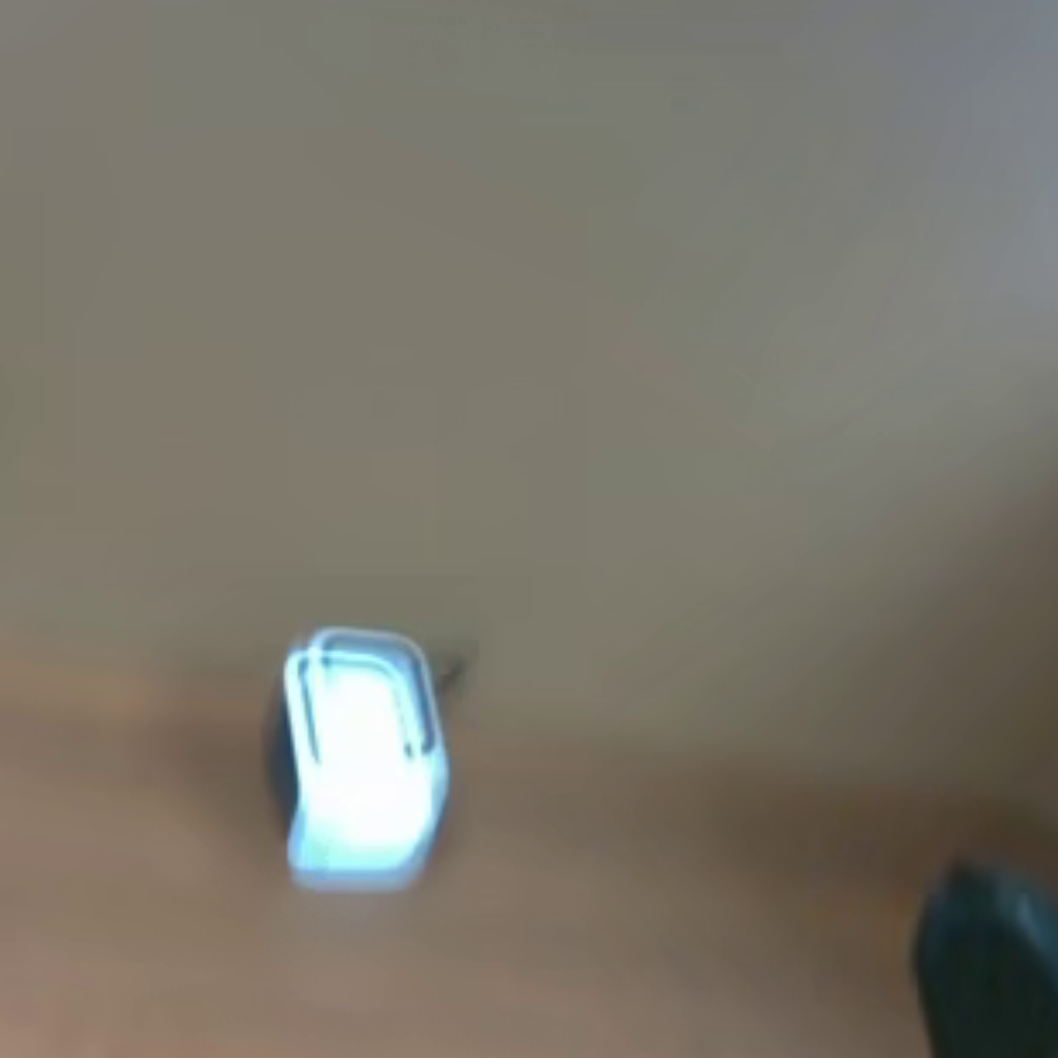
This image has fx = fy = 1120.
(1) Length of the scanner? Tell me briefly.
Solution: It comes to about 17.0 centimetres.
